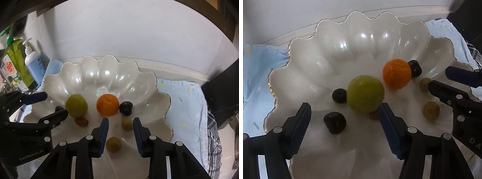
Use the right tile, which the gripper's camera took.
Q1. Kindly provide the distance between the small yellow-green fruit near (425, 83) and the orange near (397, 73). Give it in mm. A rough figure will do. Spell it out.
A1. fifty-six millimetres

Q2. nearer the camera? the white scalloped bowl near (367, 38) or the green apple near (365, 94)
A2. the green apple

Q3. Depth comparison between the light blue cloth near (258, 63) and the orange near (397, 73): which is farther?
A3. the light blue cloth

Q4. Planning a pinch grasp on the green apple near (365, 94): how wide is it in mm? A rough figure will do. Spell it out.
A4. forty-six millimetres

